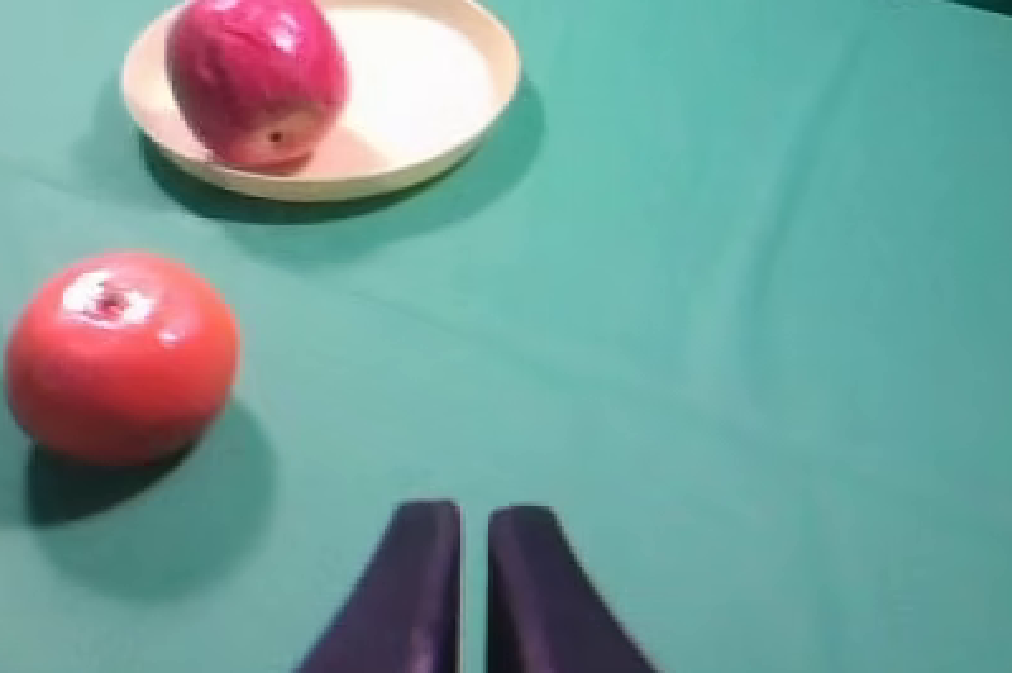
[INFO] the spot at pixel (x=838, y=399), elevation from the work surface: 0.0 centimetres
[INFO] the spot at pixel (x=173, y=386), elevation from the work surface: 4.5 centimetres
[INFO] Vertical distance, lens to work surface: 34.0 centimetres
